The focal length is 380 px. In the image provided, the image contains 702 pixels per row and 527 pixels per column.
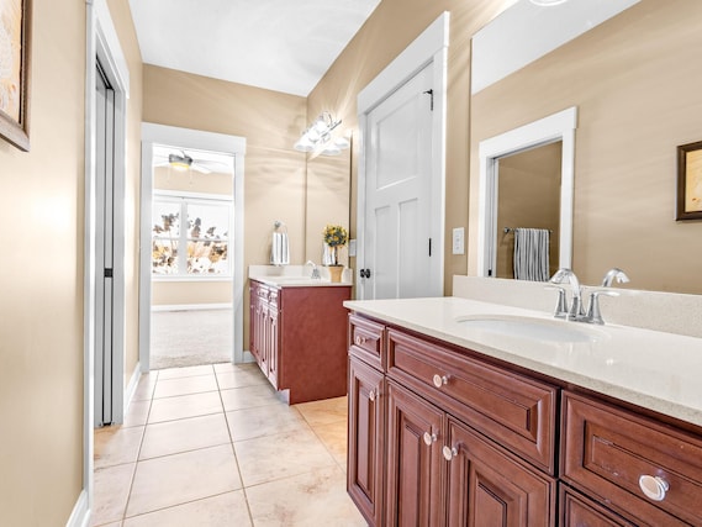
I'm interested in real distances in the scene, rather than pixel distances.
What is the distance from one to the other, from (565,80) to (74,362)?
6.63ft

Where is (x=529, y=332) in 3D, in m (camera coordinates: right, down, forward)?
(0.58, 0.22, 1.21)

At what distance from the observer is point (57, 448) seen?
1264mm

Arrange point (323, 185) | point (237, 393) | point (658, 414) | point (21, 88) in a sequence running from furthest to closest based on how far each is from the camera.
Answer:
point (323, 185) > point (237, 393) > point (21, 88) > point (658, 414)

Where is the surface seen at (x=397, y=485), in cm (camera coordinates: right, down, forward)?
(15, 70, 119)

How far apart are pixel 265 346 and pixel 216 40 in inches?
94.1

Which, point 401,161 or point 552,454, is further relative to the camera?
point 401,161

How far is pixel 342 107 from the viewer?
3078 millimetres

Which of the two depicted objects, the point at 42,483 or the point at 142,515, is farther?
the point at 142,515

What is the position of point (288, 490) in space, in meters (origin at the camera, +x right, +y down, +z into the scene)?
(-0.27, 1.00, 1.69)

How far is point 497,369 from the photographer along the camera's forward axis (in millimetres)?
807

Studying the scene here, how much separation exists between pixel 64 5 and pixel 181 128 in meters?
2.28

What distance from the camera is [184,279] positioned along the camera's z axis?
277 inches

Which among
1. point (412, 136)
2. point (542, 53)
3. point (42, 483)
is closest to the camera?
point (42, 483)

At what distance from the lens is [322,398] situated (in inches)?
107

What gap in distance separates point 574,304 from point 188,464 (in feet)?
6.19

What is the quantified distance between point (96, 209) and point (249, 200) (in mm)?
1536

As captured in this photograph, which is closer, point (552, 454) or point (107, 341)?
point (552, 454)

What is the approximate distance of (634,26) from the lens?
41.9 inches

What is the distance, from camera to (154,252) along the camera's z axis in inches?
270

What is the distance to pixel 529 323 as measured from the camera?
1191 mm

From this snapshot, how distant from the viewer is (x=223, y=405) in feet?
8.71

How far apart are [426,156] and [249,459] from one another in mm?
1810
